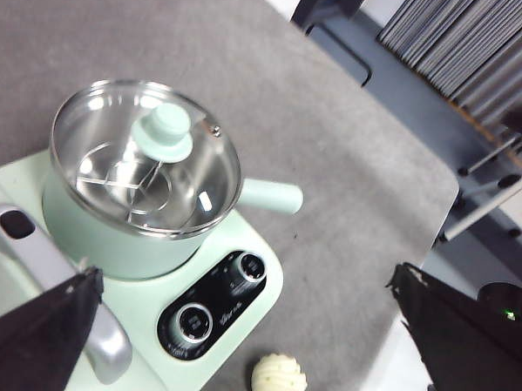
Sweeping your eyes left to right across the picture, which one do you see second, the steamer or the pleated bun?
The pleated bun
Would pulling the steamer toward the pleated bun mean dragging it to the left in the image?
No
If this photo were rotated 180 degrees, which would then sit nearer the bottom edge, the pleated bun or the steamer?
The steamer
Ranked by vertical place in the image, with rank 1 nearest the top edge, which of the pleated bun or the steamer has the lower-numbered rank?
The steamer
